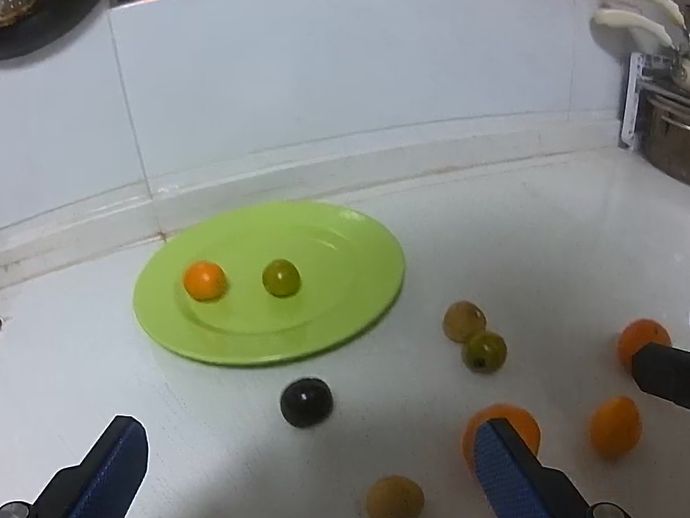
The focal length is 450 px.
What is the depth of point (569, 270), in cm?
35.2
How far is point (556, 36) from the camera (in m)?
0.478
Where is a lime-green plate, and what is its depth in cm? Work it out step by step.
Location: (350, 262)
Opposite edges: (134, 311), (403, 257)
Span in the image = √((403 - 134)² + (311 - 257)²) = 274 px
Physical span ≈ 21.5 cm
Depth = focal length · physical span / span in the image = 450 · 21.5 / 274 = 35.3 cm
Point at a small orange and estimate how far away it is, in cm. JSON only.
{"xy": [616, 425], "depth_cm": 19.7}
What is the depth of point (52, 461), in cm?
24.5
